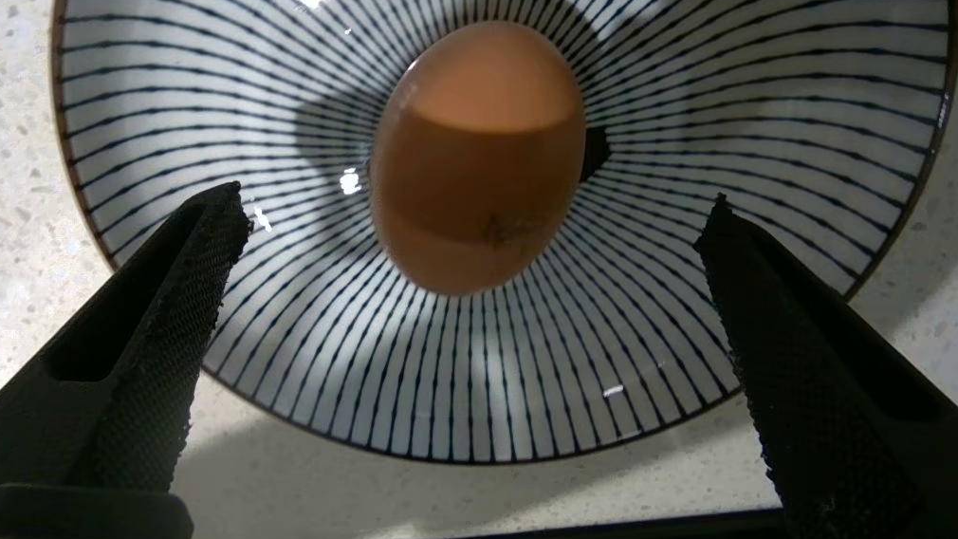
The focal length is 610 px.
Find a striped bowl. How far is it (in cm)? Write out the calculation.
Pixel: (184, 28)
Edge pixels: (74, 185), (919, 185)
Size in pixels = 919 - 74 = 845 px
True size ≈ 18.5 cm
Depth = focal length × true size / size in pixels = 610 × 18.5 / 845 = 13.4 cm
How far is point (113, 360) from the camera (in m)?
0.087
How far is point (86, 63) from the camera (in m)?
0.128
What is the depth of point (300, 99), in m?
0.152
